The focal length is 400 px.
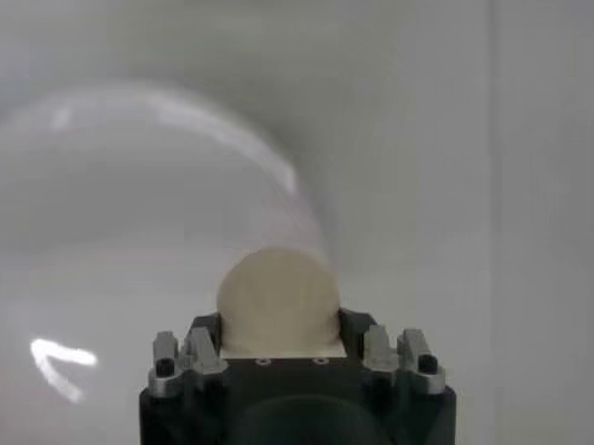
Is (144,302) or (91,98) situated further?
(144,302)

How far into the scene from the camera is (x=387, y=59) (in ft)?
1.28

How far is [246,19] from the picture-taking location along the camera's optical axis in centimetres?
34.6

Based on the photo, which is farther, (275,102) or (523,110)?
(523,110)

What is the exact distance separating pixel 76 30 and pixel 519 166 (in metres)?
0.44

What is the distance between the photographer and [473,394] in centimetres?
42.8

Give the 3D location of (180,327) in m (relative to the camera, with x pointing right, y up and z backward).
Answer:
(-0.098, -0.088, -0.326)

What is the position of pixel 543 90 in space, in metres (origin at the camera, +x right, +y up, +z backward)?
(0.253, 0.136, -0.433)

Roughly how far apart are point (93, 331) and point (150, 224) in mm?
97

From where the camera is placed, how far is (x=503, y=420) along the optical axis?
1.430ft

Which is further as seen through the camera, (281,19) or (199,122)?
(281,19)

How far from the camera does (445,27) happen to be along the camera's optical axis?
0.41 metres

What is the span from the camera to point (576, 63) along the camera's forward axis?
0.43 m

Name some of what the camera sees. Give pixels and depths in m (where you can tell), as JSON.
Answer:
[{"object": "baozi", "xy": [277, 300]}, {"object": "plate", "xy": [93, 255], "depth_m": 0.303}]

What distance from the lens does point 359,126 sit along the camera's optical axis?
0.38m

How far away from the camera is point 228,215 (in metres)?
0.34

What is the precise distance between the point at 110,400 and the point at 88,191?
0.17m

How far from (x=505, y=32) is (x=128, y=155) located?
1.296ft
